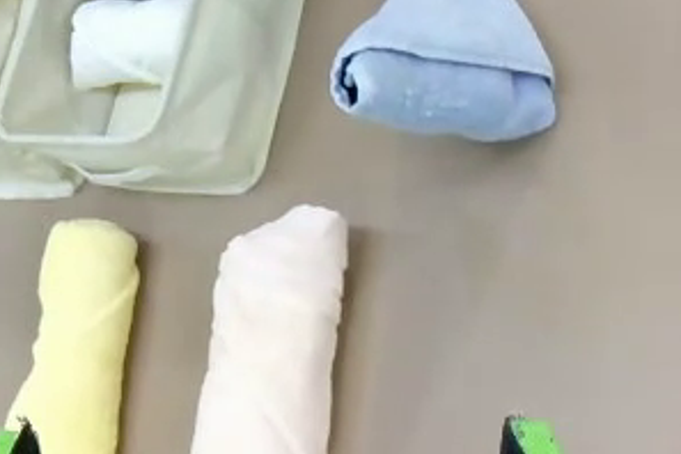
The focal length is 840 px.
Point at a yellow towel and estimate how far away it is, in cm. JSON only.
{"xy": [67, 397], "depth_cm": 68.2}
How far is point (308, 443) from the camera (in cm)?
57.7
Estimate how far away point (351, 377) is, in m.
0.62
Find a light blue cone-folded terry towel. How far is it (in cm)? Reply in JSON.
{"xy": [450, 58], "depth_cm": 50.9}
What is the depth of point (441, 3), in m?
0.57
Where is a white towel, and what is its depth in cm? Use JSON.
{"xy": [262, 432], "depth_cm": 56.9}
